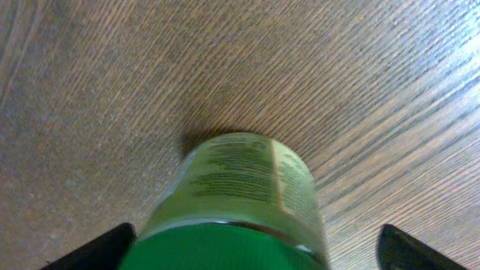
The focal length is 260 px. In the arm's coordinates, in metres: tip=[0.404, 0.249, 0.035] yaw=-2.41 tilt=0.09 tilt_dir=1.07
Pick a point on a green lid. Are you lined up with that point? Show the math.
Green lid: at (202, 255)
Spot straight below the gripper: (261, 175)
Offset right in the picture: about -0.009 m
Offset up in the picture: about 0.023 m (measured in the arm's xy plane; from this camera angle, the point appears below the landing spot)
Picture right, in the arm's axes = (cos(yaw), sin(yaw)) = (cos(-2.41), sin(-2.41)) = (-0.744, -0.668)
Picture up, in the arm's axes = (-sin(yaw), cos(yaw)) = (0.668, -0.744)
Move = offset right * picture right + offset up * picture up = -0.009 * (-0.744, -0.668) + 0.023 * (0.668, -0.744) = (0.022, -0.011) m
Goal = tip + move = (0.404, 0.249) + (0.022, -0.011) = (0.426, 0.238) m
Length of the move = sqrt(0.022^2 + (-0.011)^2) = 0.025 m
Lined up (within 0.02 m)? 0.025 >= 0.02, so no
